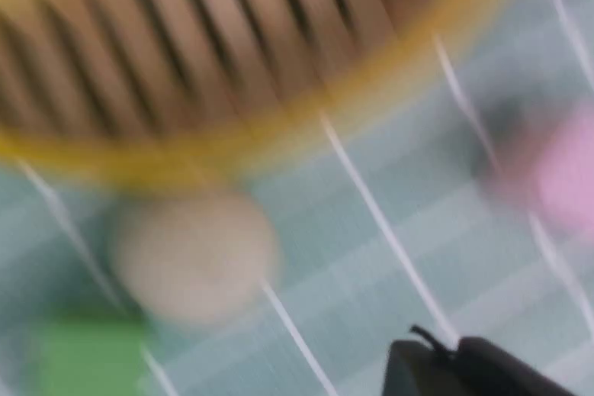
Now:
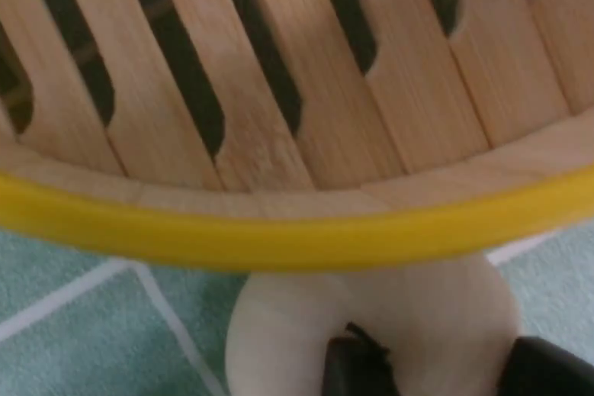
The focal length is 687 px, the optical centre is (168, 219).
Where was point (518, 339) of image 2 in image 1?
on the gripper
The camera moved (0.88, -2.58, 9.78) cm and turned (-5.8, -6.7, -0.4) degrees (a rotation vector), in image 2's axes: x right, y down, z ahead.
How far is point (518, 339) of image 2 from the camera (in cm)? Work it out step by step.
Same point in image 1: it moves with the camera, so can't triangulate
Estimated depth ~ 11.3 cm
